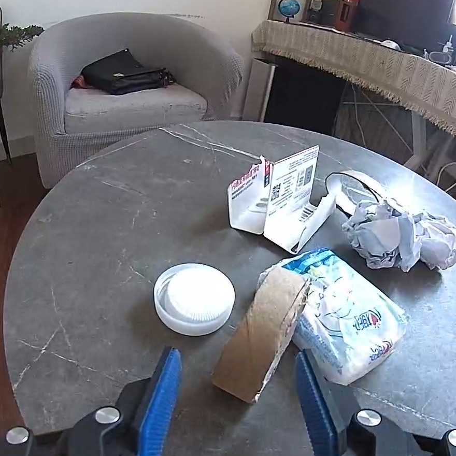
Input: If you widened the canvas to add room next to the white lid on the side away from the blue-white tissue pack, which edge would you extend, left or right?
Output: left
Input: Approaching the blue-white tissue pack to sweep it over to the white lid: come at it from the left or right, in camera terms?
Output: right
